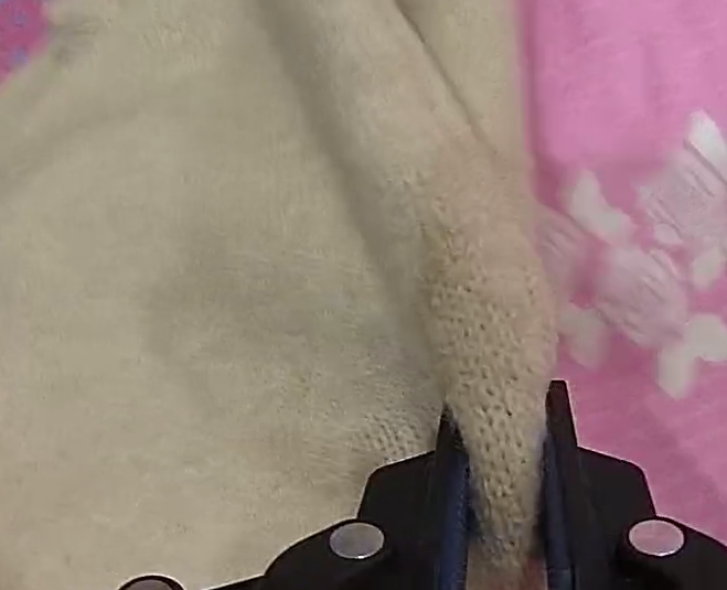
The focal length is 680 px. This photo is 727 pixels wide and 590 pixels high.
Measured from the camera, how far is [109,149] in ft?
0.757

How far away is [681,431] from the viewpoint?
0.464ft

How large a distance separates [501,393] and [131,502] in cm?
12.9

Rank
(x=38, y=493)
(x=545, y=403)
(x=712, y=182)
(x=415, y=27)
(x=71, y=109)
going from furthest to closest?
1. (x=71, y=109)
2. (x=38, y=493)
3. (x=415, y=27)
4. (x=712, y=182)
5. (x=545, y=403)

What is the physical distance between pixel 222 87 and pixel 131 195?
4.6 centimetres

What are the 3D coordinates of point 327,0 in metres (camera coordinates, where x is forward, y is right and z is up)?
(0.171, -0.012, 0.078)

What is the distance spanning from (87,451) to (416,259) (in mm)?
134

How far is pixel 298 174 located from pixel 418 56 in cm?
4.6

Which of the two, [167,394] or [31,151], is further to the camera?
[31,151]

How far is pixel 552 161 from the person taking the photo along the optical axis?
171 millimetres

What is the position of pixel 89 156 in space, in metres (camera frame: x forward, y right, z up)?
(0.235, -0.103, 0.048)

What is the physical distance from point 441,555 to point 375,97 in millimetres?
105

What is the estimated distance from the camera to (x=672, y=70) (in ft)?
0.524

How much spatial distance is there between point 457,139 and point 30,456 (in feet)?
0.587

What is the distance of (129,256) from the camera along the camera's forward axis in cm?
21.1

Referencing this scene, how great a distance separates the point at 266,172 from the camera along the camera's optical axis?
18.6 centimetres

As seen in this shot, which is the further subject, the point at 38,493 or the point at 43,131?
the point at 43,131

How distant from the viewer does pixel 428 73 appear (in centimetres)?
15.4

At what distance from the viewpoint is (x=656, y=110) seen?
0.160 meters

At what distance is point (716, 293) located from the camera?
5.66 inches

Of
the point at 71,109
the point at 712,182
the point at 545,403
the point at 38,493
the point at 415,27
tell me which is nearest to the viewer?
the point at 545,403

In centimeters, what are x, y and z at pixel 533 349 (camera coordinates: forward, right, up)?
(11.5, 2.9, -1.0)

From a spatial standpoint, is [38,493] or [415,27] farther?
[38,493]
